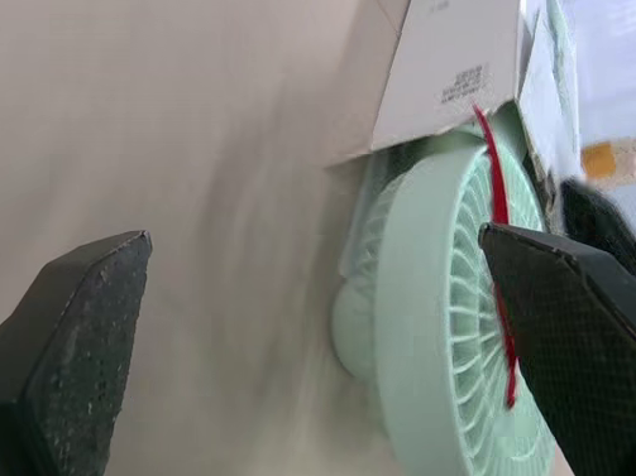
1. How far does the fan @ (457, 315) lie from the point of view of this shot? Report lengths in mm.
164 millimetres
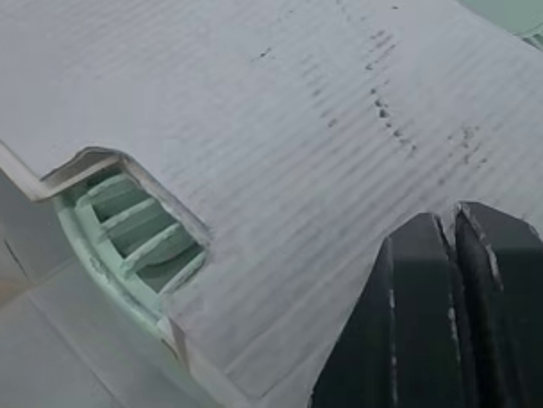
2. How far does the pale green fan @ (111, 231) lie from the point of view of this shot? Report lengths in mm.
121 millimetres
